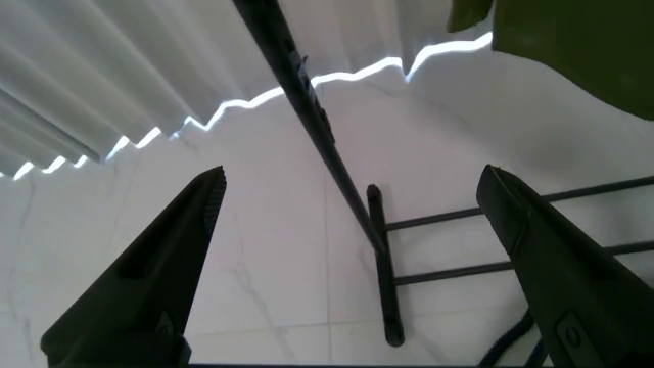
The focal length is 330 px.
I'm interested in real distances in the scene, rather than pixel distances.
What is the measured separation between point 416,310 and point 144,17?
112.4cm

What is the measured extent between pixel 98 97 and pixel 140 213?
0.449 metres

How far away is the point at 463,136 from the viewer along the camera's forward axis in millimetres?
952

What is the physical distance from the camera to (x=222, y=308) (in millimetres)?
898

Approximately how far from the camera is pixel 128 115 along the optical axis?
1.272m

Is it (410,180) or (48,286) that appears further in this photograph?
(48,286)

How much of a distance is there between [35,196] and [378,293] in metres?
1.530

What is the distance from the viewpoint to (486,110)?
972 millimetres

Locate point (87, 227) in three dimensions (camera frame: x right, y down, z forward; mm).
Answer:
(-886, 153, 1226)

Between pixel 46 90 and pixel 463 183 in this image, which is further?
pixel 46 90

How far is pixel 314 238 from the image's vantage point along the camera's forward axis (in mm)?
927

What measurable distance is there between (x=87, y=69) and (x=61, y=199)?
0.596 m

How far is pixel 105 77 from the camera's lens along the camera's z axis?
1113 mm

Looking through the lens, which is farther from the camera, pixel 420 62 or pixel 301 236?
pixel 420 62

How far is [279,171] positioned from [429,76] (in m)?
0.592

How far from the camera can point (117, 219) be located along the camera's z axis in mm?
1203

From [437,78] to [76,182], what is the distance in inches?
58.79

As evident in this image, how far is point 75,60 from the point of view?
106.2 centimetres

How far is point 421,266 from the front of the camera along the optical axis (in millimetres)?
801

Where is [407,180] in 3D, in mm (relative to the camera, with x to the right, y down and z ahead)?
(232, -17, 935)

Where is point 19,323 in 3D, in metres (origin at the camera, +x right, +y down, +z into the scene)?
(-0.990, 0.445, 1.068)
